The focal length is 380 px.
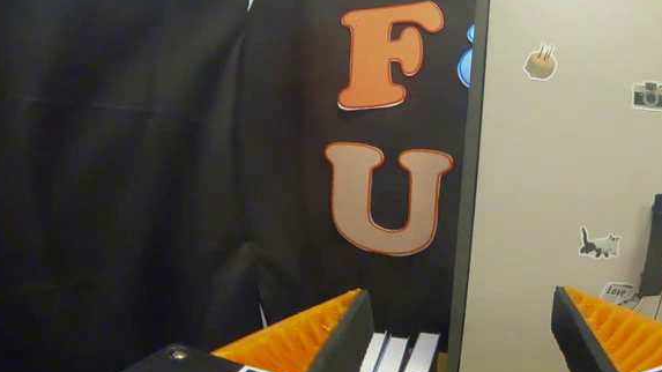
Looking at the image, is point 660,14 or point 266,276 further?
point 266,276

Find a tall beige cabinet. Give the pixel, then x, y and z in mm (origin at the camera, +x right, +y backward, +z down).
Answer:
[630, 178], at (326, -314, 6)

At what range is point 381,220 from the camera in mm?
949

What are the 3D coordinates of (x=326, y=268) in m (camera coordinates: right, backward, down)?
(-0.026, -1.047, 0.267)

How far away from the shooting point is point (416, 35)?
0.889 metres

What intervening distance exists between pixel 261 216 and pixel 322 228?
0.174 meters

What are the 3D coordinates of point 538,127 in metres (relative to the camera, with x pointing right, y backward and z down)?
(0.232, -0.363, -0.070)

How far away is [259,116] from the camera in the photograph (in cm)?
103.6

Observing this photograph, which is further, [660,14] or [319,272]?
[319,272]

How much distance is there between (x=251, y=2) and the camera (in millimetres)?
1070

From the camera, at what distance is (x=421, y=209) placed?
35.38 inches

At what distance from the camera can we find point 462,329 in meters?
0.431

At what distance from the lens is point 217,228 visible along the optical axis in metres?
0.946

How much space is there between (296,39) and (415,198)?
2.080ft

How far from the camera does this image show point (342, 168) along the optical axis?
3.210 ft

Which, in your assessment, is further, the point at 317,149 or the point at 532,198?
the point at 317,149

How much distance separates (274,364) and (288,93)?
1.009 metres

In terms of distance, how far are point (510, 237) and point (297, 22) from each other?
968 millimetres
